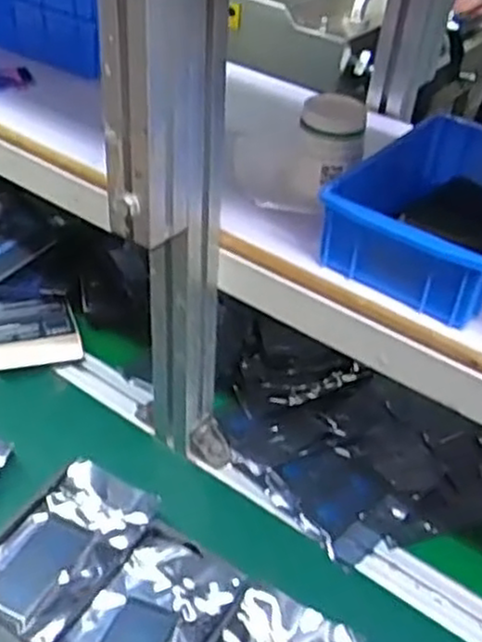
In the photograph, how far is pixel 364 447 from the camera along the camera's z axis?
70.0 cm

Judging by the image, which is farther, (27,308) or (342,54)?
(342,54)

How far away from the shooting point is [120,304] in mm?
833

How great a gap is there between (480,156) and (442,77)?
1.137 metres

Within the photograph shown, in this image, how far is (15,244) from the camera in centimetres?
80.7

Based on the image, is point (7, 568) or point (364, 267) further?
point (7, 568)

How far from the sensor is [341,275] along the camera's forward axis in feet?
1.777

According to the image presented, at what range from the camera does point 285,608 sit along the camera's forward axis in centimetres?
56.6

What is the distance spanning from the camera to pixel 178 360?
2.068ft

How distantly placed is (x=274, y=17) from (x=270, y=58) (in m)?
0.074

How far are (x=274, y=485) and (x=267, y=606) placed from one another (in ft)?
0.401

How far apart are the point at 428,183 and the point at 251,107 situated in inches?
8.07

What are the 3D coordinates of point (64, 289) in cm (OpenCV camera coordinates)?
(-19.6, -3.5, 81.7)

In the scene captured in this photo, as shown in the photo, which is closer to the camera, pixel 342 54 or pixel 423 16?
pixel 423 16

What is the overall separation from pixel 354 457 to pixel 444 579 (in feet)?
0.439

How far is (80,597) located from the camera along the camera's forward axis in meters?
0.564

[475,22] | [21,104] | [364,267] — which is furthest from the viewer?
[475,22]

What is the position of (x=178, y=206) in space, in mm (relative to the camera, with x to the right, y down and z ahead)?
(-44, -81, 516)

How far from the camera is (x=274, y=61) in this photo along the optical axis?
4.407 ft

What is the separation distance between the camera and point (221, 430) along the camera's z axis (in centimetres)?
72.2

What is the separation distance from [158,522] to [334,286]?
251mm

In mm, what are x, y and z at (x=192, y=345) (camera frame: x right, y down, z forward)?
(-41, 20, 617)

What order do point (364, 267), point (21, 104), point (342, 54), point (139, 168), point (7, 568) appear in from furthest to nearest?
point (342, 54) > point (21, 104) > point (7, 568) > point (364, 267) > point (139, 168)
